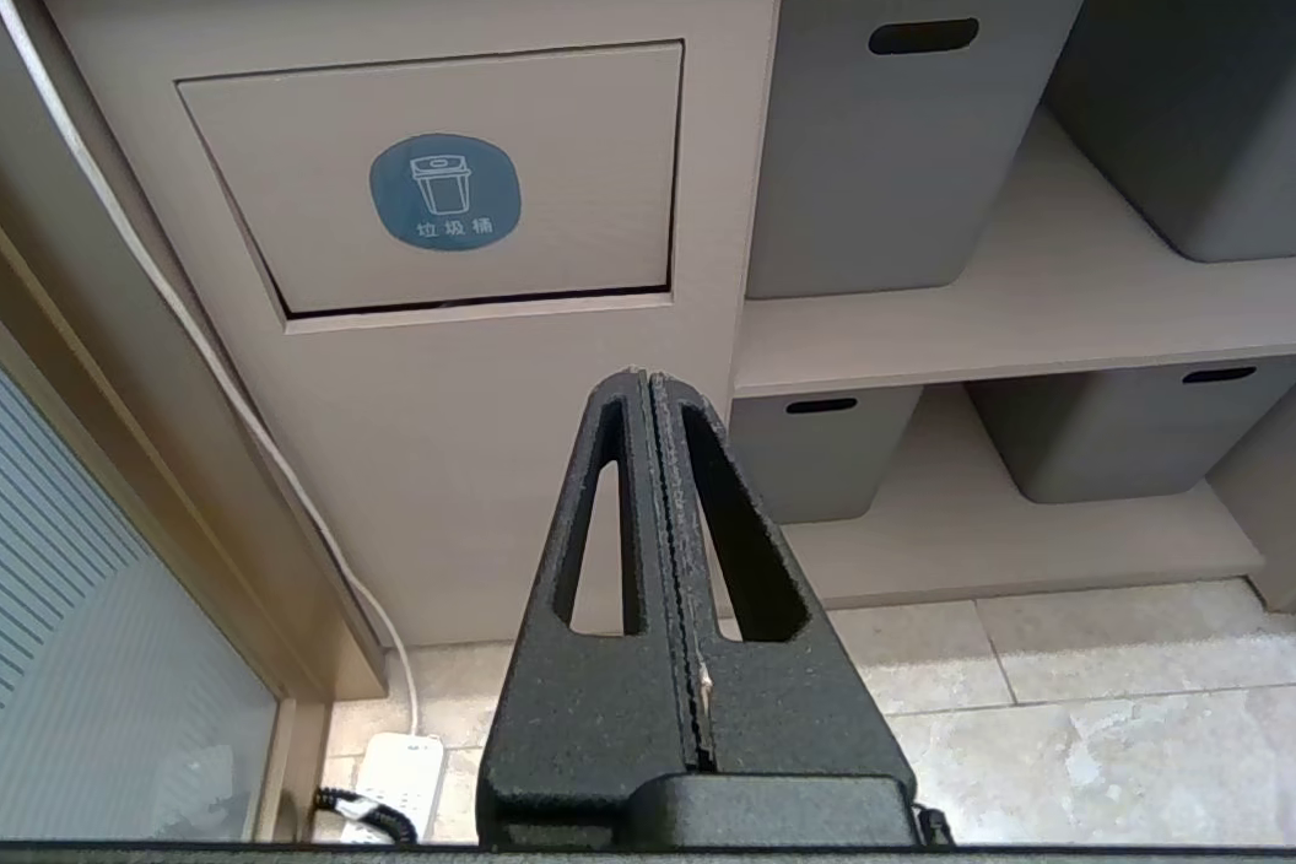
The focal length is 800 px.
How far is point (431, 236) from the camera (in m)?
0.566
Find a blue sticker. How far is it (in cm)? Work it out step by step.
Position in the image: (443, 178)
Edge pixels: (371, 192), (519, 192)
Size in pixels = 519 - 371 = 148 px
Actual size ≈ 9.9 cm
Distance from the camera = focal length * actual size / size in pixels = 800 * 9.9 / 148 = 53.5 cm
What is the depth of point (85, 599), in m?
0.556
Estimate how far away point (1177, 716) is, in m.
0.925
